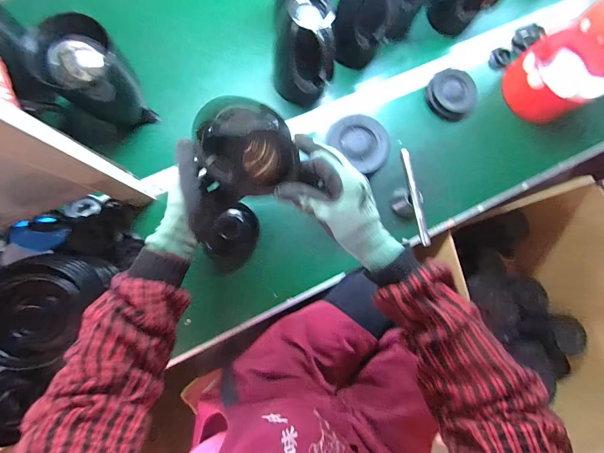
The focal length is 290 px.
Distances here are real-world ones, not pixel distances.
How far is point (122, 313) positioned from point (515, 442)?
412 millimetres

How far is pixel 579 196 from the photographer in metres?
0.813

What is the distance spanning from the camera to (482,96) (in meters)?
0.749

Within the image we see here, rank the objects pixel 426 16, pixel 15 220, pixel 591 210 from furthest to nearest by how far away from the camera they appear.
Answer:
pixel 591 210
pixel 426 16
pixel 15 220

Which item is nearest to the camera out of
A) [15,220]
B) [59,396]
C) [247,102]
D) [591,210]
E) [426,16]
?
[59,396]

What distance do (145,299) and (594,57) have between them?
1.045 meters

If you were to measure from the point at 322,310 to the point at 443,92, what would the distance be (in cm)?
58.1

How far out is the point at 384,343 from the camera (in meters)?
0.546

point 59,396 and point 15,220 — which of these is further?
point 15,220

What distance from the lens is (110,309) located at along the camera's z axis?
12.96 inches

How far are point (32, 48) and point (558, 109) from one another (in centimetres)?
102.9

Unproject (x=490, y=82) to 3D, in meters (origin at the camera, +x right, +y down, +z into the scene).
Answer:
(0.492, -0.376, 0.754)

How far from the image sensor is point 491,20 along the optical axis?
94.9cm

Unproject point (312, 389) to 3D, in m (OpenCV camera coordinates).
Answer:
(0.019, 0.274, 0.486)

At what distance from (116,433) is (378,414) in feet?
1.418

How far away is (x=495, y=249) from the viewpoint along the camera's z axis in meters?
1.010

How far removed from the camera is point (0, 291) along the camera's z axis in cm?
38.5

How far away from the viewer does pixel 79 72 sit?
0.474m

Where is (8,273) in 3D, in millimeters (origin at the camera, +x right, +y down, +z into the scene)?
(-399, 63, 392)

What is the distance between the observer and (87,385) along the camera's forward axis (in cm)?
30.3

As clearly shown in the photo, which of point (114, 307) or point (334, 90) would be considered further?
point (334, 90)

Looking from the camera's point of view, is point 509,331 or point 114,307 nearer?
point 114,307

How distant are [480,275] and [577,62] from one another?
0.659 metres
